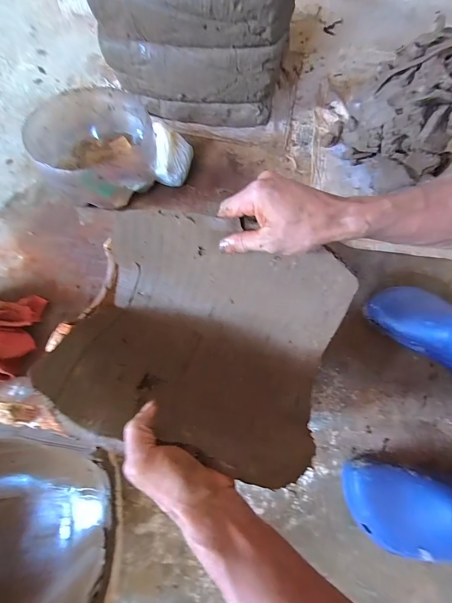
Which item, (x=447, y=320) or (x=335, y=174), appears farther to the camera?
(x=335, y=174)

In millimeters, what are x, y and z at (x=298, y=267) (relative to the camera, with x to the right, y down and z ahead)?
(89, -41, 339)

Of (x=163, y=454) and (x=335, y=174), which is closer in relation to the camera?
(x=163, y=454)

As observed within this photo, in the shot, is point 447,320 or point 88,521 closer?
point 88,521

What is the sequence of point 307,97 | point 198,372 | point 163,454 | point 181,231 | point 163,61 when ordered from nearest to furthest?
point 163,454, point 181,231, point 198,372, point 163,61, point 307,97

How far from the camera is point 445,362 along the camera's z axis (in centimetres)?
45.2

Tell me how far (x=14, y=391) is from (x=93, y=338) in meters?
0.244

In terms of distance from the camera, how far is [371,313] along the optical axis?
49.0 centimetres

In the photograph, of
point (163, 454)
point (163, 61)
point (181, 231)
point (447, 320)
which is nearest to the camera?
point (163, 454)

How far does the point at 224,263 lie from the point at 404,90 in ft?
1.613

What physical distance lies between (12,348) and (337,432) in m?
0.552

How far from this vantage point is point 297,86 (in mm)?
739

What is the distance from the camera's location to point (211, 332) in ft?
1.397

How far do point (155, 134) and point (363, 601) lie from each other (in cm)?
90.0

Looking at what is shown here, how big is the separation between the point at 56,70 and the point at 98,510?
1.118m

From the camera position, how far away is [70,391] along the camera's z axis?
0.293 meters

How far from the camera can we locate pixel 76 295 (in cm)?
53.4

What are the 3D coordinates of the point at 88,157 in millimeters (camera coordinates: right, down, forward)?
(-300, -314, 604)

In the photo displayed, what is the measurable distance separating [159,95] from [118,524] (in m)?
0.847

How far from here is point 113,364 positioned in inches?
13.44

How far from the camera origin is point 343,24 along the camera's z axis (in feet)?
2.942

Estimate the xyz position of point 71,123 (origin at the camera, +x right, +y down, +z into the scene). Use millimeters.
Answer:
(-356, -409, 638)

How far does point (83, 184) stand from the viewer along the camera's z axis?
1.702 feet
